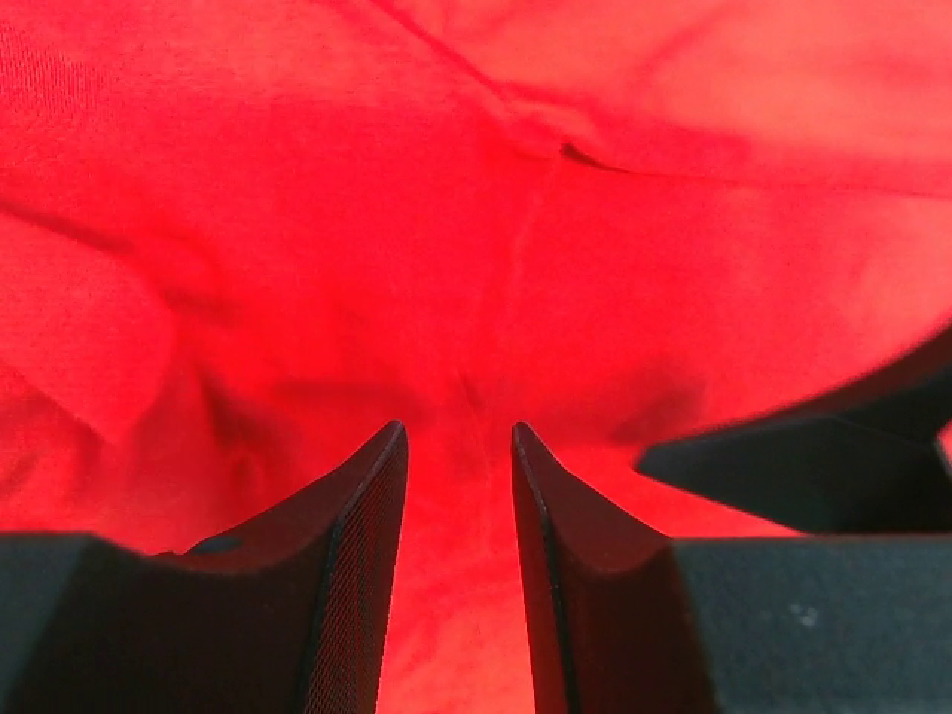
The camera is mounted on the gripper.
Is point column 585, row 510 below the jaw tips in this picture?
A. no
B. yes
B. yes
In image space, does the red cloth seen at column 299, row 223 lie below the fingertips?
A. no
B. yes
A. no
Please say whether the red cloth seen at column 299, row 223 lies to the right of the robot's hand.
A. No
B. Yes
A. No
